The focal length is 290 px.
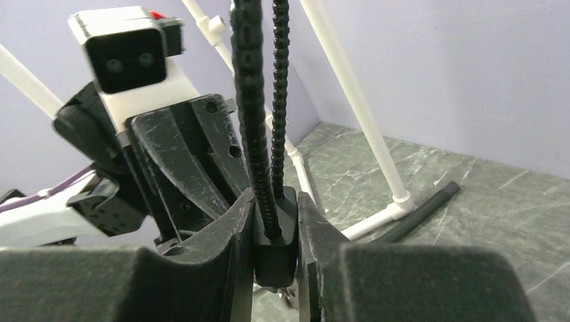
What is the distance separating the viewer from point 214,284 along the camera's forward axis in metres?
0.06

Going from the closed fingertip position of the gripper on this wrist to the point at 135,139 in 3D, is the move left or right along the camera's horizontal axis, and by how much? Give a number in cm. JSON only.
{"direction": "left", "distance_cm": 8.7}

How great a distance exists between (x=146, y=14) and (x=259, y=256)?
15.5 centimetres

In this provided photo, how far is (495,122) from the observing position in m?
0.52

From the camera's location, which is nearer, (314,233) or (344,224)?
(314,233)

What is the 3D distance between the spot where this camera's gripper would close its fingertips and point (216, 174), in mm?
48

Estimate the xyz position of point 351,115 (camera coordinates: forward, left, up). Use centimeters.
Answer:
(87.7, -18.3, 13.4)

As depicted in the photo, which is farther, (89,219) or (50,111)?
(50,111)

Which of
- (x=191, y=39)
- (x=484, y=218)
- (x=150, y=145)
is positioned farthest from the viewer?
(x=191, y=39)

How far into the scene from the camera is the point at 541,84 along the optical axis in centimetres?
41.8

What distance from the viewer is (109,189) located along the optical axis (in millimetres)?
272

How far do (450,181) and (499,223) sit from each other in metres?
0.13

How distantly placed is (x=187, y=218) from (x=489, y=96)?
0.53 metres

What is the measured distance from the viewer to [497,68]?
452mm

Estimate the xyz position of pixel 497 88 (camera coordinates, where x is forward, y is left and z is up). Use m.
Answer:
(0.474, -0.340, 0.116)

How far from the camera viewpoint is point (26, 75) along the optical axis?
1.242 feet

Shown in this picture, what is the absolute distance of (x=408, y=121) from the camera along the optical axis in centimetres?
69.7

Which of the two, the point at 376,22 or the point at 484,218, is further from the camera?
the point at 376,22

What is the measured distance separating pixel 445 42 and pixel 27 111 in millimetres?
872

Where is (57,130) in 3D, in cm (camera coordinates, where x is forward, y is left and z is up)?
(24.2, 19.5, 2.4)

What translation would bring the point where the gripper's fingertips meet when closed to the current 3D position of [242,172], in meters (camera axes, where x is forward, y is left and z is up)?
(0.029, 0.023, 0.011)

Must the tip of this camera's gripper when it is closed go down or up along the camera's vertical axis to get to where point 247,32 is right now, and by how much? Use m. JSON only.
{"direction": "up", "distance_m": 0.043}

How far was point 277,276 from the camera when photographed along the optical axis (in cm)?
11.8

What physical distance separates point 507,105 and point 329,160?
45.8 cm

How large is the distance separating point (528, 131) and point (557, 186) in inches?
4.06

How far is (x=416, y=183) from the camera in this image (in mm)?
636

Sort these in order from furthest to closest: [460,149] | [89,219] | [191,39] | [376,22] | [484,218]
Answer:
[191,39], [460,149], [376,22], [484,218], [89,219]
